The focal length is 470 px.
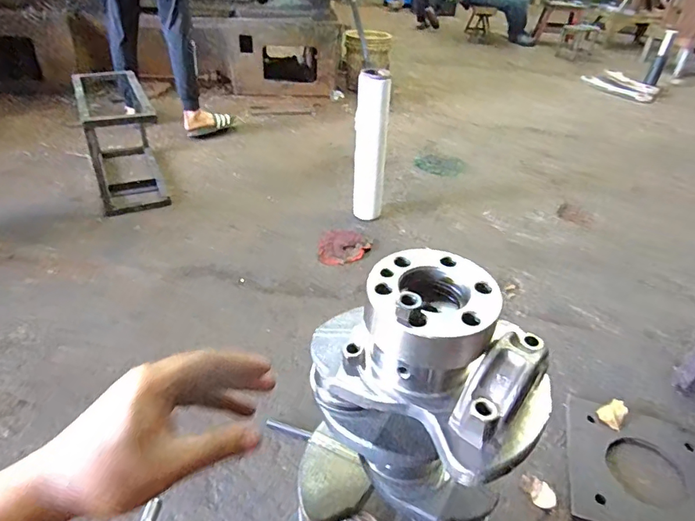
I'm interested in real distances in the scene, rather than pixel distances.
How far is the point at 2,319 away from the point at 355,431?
127.7 centimetres

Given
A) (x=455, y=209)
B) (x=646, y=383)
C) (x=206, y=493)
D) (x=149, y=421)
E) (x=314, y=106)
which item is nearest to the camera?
(x=149, y=421)

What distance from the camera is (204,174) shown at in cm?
193.5

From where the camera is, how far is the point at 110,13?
1970 mm

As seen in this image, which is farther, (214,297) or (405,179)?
(405,179)

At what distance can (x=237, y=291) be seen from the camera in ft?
4.53

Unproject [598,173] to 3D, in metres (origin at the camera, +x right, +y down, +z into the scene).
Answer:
(1.186, -0.412, 2.203)

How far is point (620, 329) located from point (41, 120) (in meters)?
2.58

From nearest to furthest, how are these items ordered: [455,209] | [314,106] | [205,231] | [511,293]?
[511,293] → [205,231] → [455,209] → [314,106]

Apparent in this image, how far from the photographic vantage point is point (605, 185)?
207.4 centimetres

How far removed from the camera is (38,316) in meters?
1.24

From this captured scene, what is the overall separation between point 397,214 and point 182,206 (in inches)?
31.65

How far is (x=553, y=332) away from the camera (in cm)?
132.5

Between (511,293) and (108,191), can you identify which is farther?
(108,191)

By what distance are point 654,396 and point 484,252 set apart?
2.101ft

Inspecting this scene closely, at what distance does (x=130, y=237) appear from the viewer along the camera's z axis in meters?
1.52

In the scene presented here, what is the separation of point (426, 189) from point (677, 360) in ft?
3.57

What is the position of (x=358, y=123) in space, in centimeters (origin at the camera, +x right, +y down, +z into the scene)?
(3.7, -45.4, 154.3)

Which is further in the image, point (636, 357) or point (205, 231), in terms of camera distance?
point (205, 231)

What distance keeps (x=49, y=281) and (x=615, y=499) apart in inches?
59.39

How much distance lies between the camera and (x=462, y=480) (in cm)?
25.1

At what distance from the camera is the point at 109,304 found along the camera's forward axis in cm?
126.0

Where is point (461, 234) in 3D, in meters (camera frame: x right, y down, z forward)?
(0.414, -0.096, 1.691)
